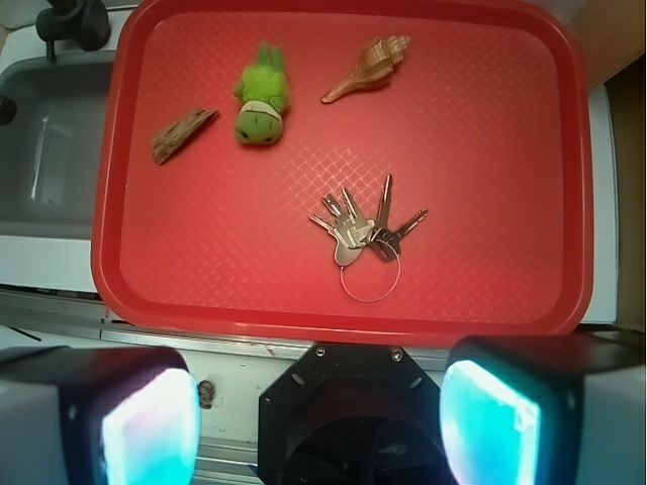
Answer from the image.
In this image, is the point at (206, 59) over 20 cm away from the camera?
Yes
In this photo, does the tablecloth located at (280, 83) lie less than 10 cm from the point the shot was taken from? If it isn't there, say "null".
null
Tell me if the point at (485, 34) is beyond 67 cm from the camera.
No
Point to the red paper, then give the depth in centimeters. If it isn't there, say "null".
null
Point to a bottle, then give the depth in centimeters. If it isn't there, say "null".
null
Give the pixel coordinates of the tray. If it isn't there, say "null".
(202, 232)
